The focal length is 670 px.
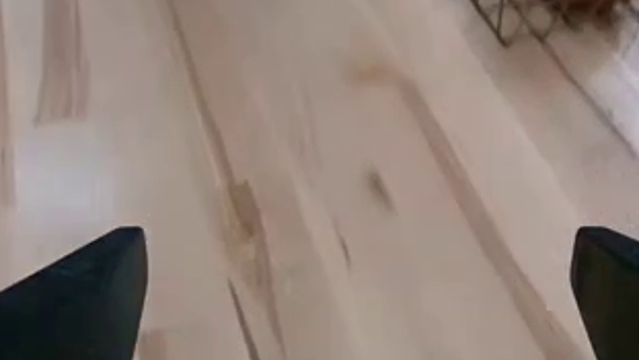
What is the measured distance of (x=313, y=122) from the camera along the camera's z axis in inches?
14.21

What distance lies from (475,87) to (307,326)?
0.573 ft

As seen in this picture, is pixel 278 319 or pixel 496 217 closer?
pixel 278 319

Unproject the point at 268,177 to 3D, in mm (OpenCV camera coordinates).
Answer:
(-26, -1, 338)

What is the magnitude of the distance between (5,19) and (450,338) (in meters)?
0.309

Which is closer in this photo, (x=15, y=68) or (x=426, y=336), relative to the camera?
(x=426, y=336)

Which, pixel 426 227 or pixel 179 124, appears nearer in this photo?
pixel 426 227

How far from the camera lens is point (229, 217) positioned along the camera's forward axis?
323 mm

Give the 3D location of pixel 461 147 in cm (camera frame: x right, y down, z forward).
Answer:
(7.6, -1.8, 35.8)

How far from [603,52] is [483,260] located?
175mm

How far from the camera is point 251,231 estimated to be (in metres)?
0.319

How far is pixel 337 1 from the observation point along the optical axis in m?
0.421

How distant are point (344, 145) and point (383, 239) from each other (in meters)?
0.059

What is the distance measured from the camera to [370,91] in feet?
1.237

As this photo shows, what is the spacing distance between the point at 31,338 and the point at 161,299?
231 millimetres

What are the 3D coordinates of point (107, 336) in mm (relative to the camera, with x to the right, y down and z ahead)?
(-29, 21, 91)

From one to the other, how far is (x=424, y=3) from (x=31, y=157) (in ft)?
0.825

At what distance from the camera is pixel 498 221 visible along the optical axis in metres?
0.332

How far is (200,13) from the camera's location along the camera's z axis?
404 millimetres

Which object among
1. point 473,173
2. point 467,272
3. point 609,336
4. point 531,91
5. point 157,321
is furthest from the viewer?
point 531,91

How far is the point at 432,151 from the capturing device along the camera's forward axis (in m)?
0.355

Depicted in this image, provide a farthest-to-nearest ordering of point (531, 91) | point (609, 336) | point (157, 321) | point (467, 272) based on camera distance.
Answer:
point (531, 91) > point (467, 272) > point (157, 321) > point (609, 336)

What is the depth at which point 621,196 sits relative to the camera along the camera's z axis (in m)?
0.346
